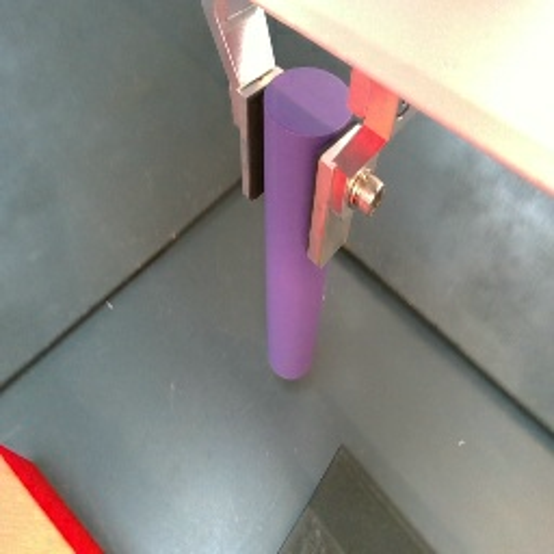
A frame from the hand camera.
The distance between the lens and the spot at pixel x=330, y=89 is 14.8 centimetres.
Along the camera's viewing axis, the spot at pixel x=254, y=98 is 13.9 centimetres out.
Measured from the camera, the farther of the spot at pixel x=91, y=518 and the spot at pixel x=150, y=22 is the spot at pixel x=150, y=22.
The spot at pixel x=178, y=520 sits 22.2 centimetres from the camera.
